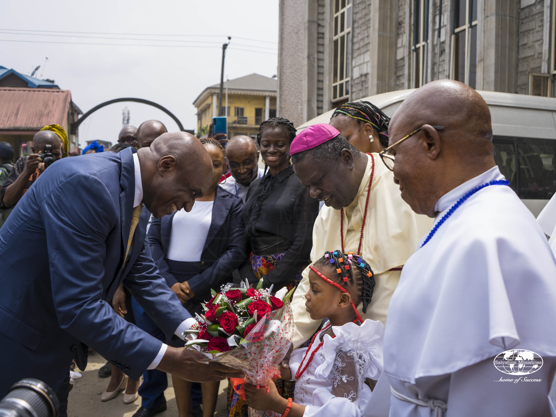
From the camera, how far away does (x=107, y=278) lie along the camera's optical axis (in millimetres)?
2341

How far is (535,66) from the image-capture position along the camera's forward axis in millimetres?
7869

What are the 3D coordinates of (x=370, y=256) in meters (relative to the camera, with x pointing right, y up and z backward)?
(0.54, -0.28, -2.56)

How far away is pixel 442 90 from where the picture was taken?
1.41 meters

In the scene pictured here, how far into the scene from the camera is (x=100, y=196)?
211cm

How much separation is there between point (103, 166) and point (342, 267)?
4.65 feet

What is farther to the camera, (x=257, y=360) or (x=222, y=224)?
(x=222, y=224)

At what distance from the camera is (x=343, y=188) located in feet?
8.88

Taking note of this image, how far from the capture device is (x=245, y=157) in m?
4.59

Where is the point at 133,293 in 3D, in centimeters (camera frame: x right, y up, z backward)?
(-95, -56, -287)

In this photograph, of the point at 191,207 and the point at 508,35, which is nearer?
the point at 191,207

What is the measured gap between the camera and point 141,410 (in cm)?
404

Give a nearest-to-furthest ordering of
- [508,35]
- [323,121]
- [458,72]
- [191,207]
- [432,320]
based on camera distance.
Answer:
[432,320]
[191,207]
[323,121]
[508,35]
[458,72]

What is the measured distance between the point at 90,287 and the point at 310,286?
1286mm

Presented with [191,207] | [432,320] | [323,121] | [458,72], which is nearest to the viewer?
[432,320]

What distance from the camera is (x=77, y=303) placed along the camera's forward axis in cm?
203

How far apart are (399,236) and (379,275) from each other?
0.27 metres

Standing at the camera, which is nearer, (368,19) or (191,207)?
(191,207)

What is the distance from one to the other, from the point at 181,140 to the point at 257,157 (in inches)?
90.9

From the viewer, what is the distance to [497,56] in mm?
8036

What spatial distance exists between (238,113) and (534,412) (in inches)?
2173

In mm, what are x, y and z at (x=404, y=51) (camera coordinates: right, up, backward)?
(3169, 3940, -10949)

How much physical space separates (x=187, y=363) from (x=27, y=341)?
791 mm
